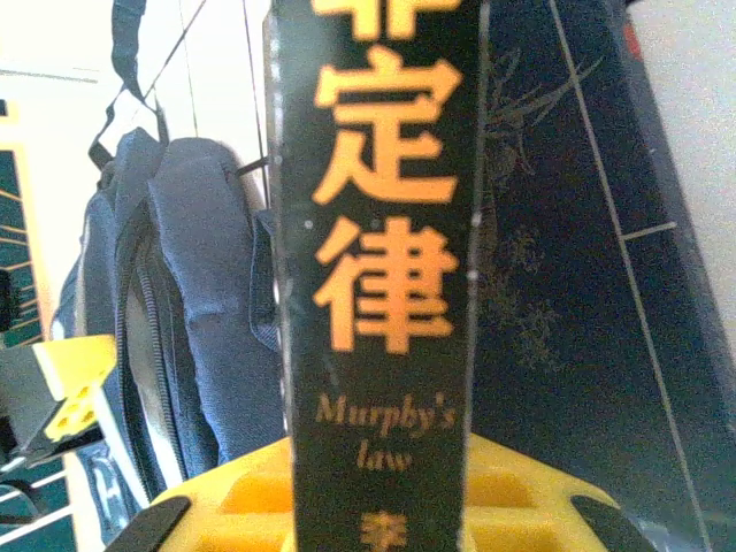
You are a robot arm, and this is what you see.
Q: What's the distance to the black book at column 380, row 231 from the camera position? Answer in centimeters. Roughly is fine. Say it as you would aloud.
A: five centimetres
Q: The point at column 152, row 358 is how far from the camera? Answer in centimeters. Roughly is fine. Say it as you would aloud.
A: twenty-one centimetres
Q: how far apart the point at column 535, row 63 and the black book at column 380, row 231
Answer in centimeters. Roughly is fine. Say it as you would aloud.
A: seven centimetres
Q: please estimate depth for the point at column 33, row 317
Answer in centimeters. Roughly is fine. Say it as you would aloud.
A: sixty-two centimetres
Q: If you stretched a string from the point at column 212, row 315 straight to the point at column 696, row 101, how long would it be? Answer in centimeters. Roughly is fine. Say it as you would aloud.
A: eighteen centimetres
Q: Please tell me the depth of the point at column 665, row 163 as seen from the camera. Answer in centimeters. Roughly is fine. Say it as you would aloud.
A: eight centimetres
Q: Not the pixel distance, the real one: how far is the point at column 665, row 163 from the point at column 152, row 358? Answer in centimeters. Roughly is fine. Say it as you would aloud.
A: twenty-one centimetres
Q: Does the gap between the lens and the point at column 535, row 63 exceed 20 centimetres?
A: nope
